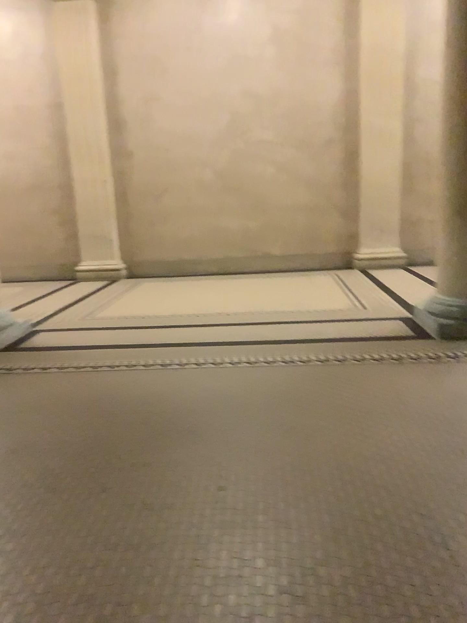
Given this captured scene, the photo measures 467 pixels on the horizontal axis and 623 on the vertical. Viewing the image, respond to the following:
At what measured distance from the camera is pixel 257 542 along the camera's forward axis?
1.73m

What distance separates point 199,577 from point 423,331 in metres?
3.17

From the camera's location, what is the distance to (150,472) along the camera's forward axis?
222 cm

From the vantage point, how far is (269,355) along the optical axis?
3.84 meters

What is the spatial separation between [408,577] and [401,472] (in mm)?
633

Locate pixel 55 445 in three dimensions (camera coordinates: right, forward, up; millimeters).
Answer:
(-855, 2510, -681)

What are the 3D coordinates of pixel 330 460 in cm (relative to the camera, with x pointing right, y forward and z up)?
(43, 227, -68)

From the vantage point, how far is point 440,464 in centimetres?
221

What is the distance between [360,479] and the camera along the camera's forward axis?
2102mm

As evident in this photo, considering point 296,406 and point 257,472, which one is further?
point 296,406

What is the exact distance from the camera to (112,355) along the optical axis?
12.9 ft

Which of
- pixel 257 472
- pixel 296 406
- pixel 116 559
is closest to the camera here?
pixel 116 559

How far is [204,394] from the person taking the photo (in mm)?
3113

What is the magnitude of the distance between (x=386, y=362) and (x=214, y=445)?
5.35 feet

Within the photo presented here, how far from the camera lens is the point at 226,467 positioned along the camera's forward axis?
7.36 feet

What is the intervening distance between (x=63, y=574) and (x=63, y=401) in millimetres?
1549

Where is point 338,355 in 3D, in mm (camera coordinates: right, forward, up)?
(768, 3771, -368)

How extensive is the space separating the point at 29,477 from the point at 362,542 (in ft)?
4.58

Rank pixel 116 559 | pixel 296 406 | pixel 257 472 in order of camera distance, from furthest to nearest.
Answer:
pixel 296 406, pixel 257 472, pixel 116 559

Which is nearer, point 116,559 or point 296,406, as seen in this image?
point 116,559

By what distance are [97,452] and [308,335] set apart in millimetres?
2316

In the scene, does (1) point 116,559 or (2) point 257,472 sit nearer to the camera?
(1) point 116,559

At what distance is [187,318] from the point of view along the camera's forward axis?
4.82 m
